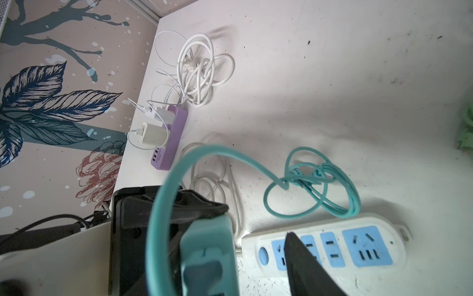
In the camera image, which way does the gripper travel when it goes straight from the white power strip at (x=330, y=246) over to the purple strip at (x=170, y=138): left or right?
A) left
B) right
A
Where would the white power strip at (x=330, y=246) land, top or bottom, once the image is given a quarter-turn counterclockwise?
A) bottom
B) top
B
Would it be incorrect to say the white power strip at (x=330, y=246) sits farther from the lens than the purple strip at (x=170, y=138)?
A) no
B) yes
B
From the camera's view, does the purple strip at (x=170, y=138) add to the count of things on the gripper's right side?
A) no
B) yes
A
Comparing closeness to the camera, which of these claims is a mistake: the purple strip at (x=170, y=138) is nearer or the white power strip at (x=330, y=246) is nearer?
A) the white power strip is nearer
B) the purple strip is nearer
B
